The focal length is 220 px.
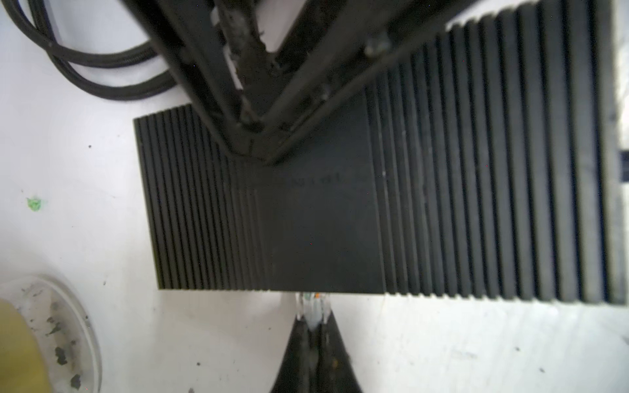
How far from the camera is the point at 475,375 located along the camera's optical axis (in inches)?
3.24

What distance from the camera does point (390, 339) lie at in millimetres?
90

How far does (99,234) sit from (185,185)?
11.1 cm

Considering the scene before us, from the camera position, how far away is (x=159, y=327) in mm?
131

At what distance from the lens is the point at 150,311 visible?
0.434ft

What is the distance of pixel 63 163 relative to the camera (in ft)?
0.480

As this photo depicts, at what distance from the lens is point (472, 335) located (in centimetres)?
8.1

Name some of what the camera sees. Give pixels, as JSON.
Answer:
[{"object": "clear plastic plug", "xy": [313, 305]}]

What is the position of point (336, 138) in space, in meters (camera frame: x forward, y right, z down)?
(0.063, 0.007, -0.014)

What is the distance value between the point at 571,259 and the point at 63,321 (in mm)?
254

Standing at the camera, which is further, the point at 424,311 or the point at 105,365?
the point at 105,365

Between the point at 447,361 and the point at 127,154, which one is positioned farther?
the point at 127,154

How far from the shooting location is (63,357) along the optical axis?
14.5cm

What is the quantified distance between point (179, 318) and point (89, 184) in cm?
9.9

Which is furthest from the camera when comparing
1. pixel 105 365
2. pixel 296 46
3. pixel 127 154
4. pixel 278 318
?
pixel 105 365

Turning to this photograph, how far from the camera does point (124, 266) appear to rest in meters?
0.136

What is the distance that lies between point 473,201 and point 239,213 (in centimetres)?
6.9

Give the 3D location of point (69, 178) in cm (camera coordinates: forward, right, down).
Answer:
(14.6, -16.1, -0.8)
